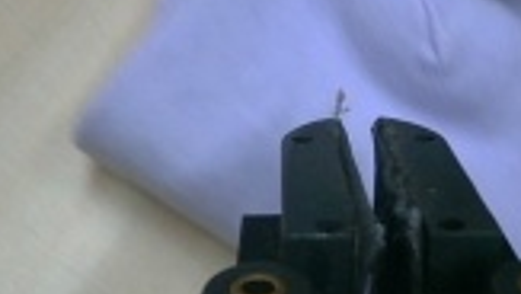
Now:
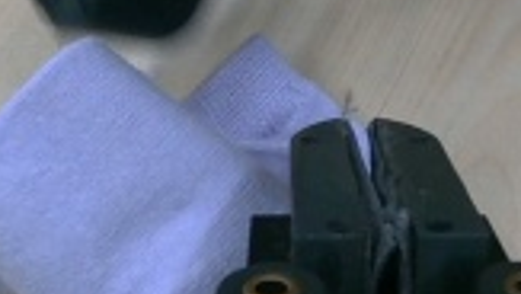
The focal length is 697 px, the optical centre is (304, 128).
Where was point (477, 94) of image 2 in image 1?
out of view
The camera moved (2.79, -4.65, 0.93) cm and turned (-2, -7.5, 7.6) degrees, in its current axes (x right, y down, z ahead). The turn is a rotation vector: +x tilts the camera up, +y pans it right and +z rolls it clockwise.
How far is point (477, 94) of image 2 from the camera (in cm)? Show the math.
Same point in image 1: out of view, so can't triangulate
Depth ≈ 15.2 cm
